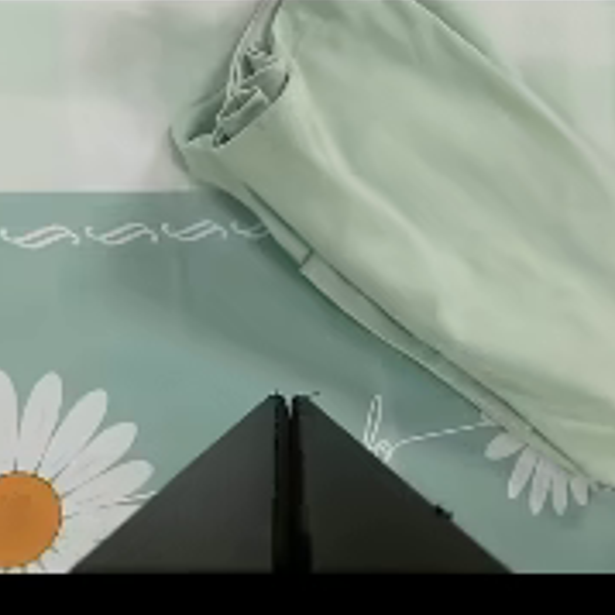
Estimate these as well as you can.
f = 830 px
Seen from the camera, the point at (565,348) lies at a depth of 48.6 centimetres.
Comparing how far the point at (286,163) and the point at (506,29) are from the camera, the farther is the point at (506,29).
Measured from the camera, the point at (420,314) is 43.1 centimetres away.
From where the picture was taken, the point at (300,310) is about 39.5 centimetres away.
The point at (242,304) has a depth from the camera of 37.8 centimetres.
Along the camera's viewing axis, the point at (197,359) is 36.6 centimetres out.
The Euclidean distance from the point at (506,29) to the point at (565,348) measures 18.8 centimetres.
